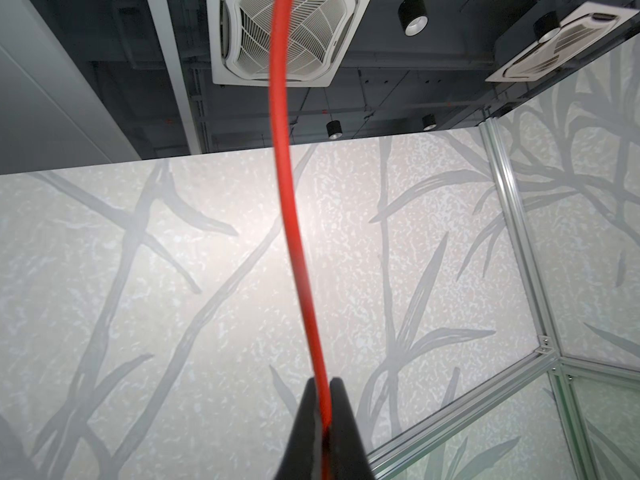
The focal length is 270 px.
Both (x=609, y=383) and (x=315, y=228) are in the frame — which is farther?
(x=609, y=383)

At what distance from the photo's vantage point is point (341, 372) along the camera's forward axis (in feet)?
1.60

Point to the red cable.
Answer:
(289, 208)

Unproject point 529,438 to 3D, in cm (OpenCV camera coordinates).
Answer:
(48.7, 42.9, 60.9)

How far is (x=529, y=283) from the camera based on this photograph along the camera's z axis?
649 millimetres

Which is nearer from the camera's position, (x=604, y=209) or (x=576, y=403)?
(x=604, y=209)

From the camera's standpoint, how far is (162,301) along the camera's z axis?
41.0 centimetres

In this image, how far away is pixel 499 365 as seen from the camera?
608 millimetres

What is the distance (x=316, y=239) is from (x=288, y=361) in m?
0.20

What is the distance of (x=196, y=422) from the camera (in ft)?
1.33

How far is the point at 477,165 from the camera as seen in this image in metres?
0.66

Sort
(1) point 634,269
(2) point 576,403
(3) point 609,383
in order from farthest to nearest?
(2) point 576,403 > (3) point 609,383 > (1) point 634,269

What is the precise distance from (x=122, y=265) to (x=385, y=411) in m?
0.50

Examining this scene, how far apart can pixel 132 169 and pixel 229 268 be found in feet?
0.65

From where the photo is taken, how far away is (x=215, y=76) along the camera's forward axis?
6.290 feet

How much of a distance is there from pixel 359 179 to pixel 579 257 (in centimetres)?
50.7

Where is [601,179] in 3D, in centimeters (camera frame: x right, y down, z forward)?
(55.4, -11.1, 51.2)

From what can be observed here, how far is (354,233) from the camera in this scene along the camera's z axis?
0.53 metres
